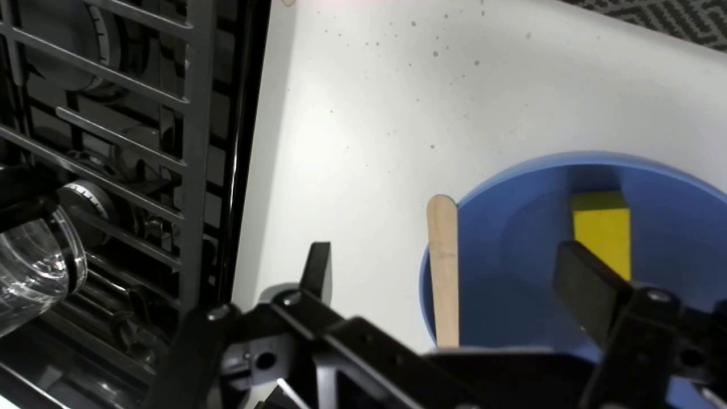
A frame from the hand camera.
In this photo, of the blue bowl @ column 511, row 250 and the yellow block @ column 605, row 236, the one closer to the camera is the yellow block.
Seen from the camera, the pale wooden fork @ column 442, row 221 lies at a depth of 22cm.
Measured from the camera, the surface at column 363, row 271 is 35cm away.
